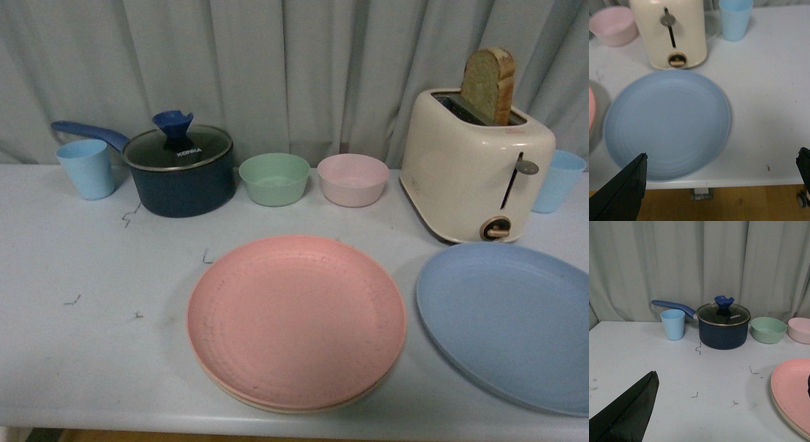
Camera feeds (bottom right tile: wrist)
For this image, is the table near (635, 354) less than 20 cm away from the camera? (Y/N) N
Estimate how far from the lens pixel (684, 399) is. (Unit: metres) Roughly 0.403 m from the viewpoint.
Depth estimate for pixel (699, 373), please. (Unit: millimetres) Its depth is about 475 mm.
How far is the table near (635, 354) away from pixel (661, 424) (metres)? Around 0.257 m, point to point.
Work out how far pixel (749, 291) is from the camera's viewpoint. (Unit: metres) The camera is 0.607 m from pixel (749, 291).
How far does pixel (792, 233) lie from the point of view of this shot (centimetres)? The depth is 51.3 cm.
